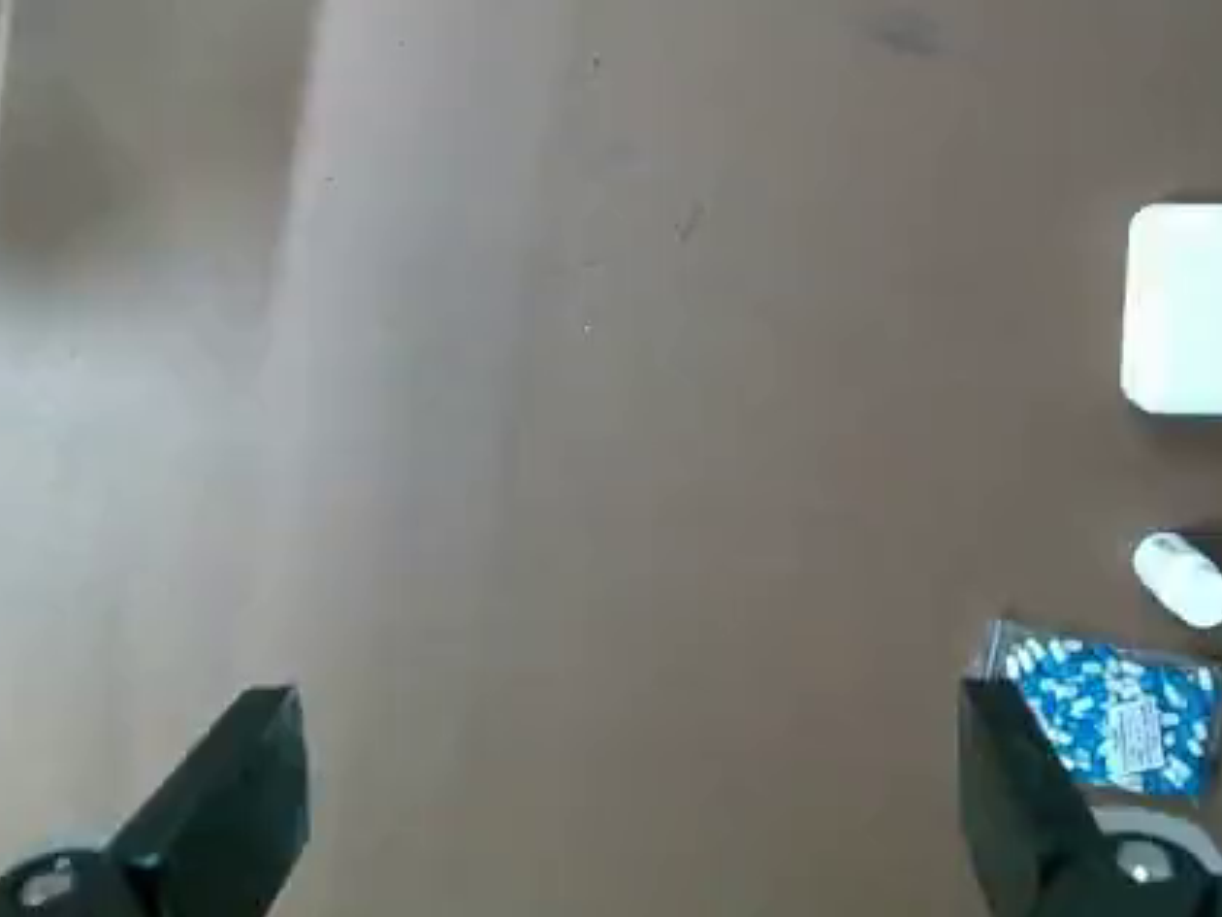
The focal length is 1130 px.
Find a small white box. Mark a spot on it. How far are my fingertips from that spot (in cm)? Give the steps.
Where the fingertips would meet: pixel (640, 694), depth: about 15.6 cm
Small white box: pixel (1205, 263), depth: about 56.8 cm
Forward = object depth - fingertip depth = 56.8 - 15.6 = 41.2 cm
Right of the fingertips: about 26.3 cm
Down from the fingertips: about -7.3 cm
Straight-line distance = sqrt(forward^2 + right^2 + down^2) = sqrt(41.2^2 + 26.3^2 + (-7.3)^2) = 49.4 cm
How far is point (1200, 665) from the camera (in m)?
0.623
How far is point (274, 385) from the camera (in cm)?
61.3
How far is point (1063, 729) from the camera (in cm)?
62.1
